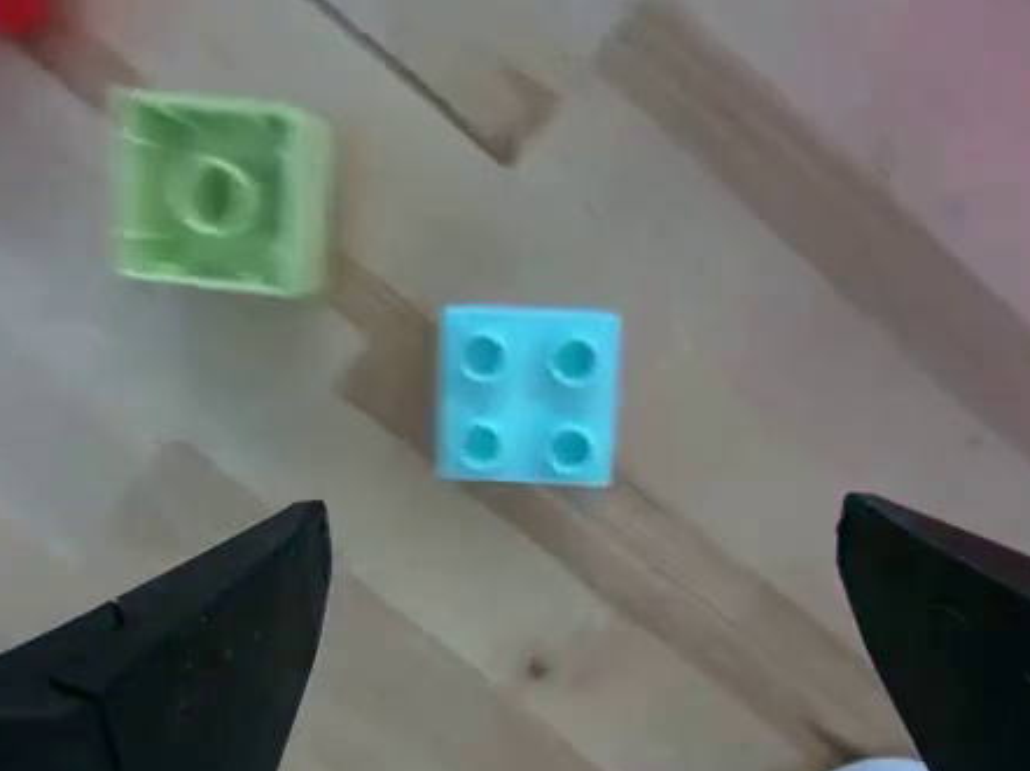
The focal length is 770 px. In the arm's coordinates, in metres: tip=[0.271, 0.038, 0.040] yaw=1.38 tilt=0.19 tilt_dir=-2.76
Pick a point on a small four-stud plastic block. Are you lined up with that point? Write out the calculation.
Small four-stud plastic block: pixel (524, 396)
Going straight down, the gripper lands at: (607, 478)
Offset right in the image ≈ -0.015 m
Offset up in the image ≈ 0.014 m
Image right, in the arm's axes = (cos(yaw), sin(yaw)) = (cos(1.38), sin(1.38)) = (0.190, 0.982)
Image up, in the arm's axes = (-sin(yaw), cos(yaw)) = (-0.982, 0.190)
Move = offset right × image right + offset up × image up = -0.015 × (0.190, 0.982) + 0.014 × (-0.982, 0.190) = (-0.017, -0.012) m
Goal = tip + move = (0.271, 0.038) + (-0.017, -0.012) = (0.254, 0.026) m
Distance to move = √((-0.017)² + (-0.012)²) = 0.021 m
Lined up (within 0.02 m)? 0.021 ≥ 0.02, so no
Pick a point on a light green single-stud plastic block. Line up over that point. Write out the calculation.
Light green single-stud plastic block: pixel (218, 192)
Going straight down, the gripper lands at: (607, 478)
Offset right in the image ≈ -0.069 m
Offset up in the image ≈ 0.051 m
Image right, in the arm's axes = (cos(yaw), sin(yaw)) = (cos(1.38), sin(1.38)) = (0.190, 0.982)
Image up, in the arm's axes = (-sin(yaw), cos(yaw)) = (-0.982, 0.190)
Move = offset right × image right + offset up × image up = -0.069 × (0.190, 0.982) + 0.051 × (-0.982, 0.190) = (-0.063, -0.058) m
Goal = tip + move = (0.271, 0.038) + (-0.063, -0.058) = (0.208, -0.020) m
Distance to move = √((-0.063)² + (-0.058)²) = 0.086 m
Lined up before moving (within 0.02 m)? 0.086 ≥ 0.02, so no
